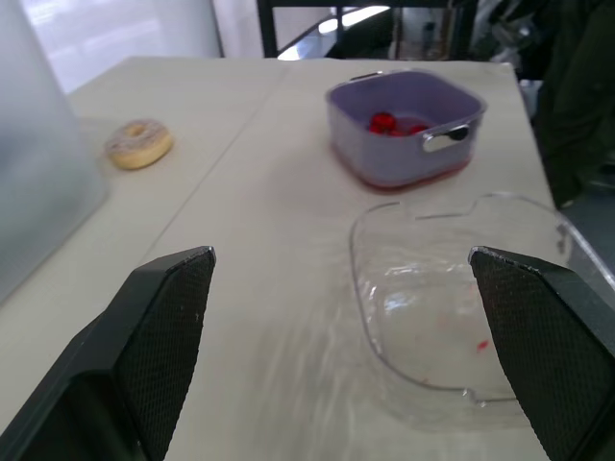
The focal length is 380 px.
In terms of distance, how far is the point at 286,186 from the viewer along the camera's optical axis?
43.3 centimetres

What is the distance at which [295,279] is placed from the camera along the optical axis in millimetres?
331

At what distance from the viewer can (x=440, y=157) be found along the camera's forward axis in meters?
0.388

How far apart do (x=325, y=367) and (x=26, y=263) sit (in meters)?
0.302

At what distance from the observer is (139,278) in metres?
0.073

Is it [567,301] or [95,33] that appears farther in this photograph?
[95,33]

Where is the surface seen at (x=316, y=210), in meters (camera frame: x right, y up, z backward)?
(0.008, 0.020, -0.397)

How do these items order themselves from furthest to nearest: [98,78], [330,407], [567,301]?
[98,78] > [330,407] > [567,301]

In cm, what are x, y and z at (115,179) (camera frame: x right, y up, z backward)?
(-24.5, 6.5, -47.7)

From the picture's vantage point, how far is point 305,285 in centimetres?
32.5

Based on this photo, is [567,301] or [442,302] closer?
[567,301]

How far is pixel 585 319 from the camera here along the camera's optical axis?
6.2 cm

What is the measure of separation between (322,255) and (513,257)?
26.6cm

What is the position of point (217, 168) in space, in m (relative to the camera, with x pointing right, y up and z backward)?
(-0.115, 0.077, -0.476)

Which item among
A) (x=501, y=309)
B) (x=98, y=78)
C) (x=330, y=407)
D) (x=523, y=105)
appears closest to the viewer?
(x=501, y=309)

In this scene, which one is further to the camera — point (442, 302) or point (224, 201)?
point (224, 201)

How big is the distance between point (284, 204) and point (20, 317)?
0.867 feet

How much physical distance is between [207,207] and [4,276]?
0.194 metres

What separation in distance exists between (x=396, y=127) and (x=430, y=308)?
0.863 ft

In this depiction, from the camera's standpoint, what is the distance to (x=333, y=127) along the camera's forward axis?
0.432 m

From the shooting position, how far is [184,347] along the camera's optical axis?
3.11 inches

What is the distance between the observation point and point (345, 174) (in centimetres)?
43.9

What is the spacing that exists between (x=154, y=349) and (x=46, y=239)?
391mm
